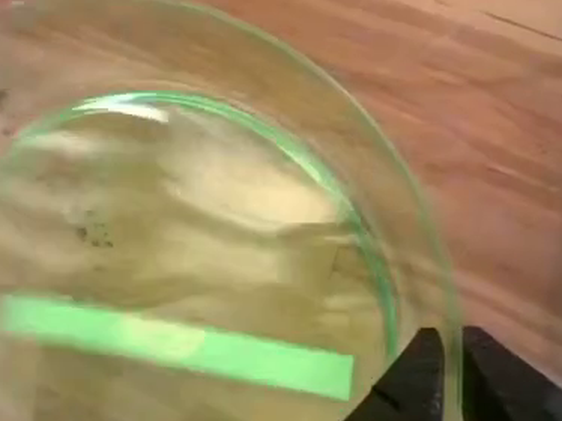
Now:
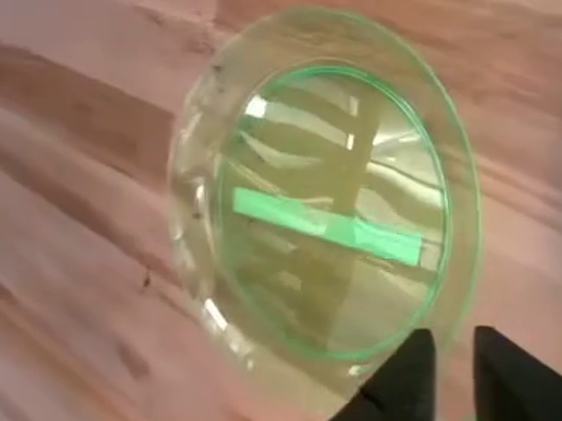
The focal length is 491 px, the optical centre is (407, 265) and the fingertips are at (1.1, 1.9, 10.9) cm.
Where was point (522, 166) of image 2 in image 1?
[508, 283]
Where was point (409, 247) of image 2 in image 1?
[335, 372]
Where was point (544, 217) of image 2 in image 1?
[544, 357]
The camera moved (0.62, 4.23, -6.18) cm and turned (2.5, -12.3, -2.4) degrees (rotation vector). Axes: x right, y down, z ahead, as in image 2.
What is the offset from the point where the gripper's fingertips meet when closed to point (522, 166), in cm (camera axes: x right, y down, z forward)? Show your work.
In image 1: (508, 283)
Lens distortion: small
Corrected for the turn = (508, 283) rotated by (-2.5, 12.3, 2.4) degrees = (624, 313)
Shift in y = 313 - 166 = 147 px
Pixels from centre = 313 - 265 = 48 px
Depth = (focal length · move down - pixels from centre · move ahead) / shift = (491 · 4.23 - 48 · (-6.18)) / 147 = (2076.93 - (-296.64)) / 147 = 2373.57 / 147 = 16.1 cm
Right of the camera = (x - centre x) · depth / focal length = (522 - 407) · 16.1 / 491 = 3.8 cm
Down from the camera = (y - centre y) · depth / focal length = (166 - 265) · 16.1 / 491 = -3.2 cm
Offset = (right, down, depth) - fingertips = (3.8, -3.2, 16.1) - (1.1, 1.9, 10.9) = (2.7, -5.1, 5.2) cm
Would closing now pinch that exact spot? no
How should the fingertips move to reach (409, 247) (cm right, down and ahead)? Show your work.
In image 1: (335, 372)
Lens distortion: small
Corrected for the turn = (335, 372) rotated by (-2.5, 12.3, 2.4) degrees = (436, 393)
Shift in y = 393 - 247 = 146 px
Pixels from centre = 393 - 265 = 128 px
Depth = (focal length · move down - pixels from centre · move ahead) / shift = (491 · 4.23 - 128 · (-6.18)) / 146 = (2076.93 - (-791.04)) / 146 = 2867.97 / 146 = 19.6 cm
Right of the camera = (x - centre x) · depth / focal length = (409 - 407) · 19.6 / 491 = 0.1 cm
Down from the camera = (y - centre y) · depth / focal length = (247 - 265) · 19.6 / 491 = -0.7 cm
Offset = (right, down, depth) - fingertips = (0.1, -0.7, 19.6) - (1.1, 1.9, 10.9) = (-1.0, -2.6, 8.7) cm
Would closing now pinch that exact spot? no
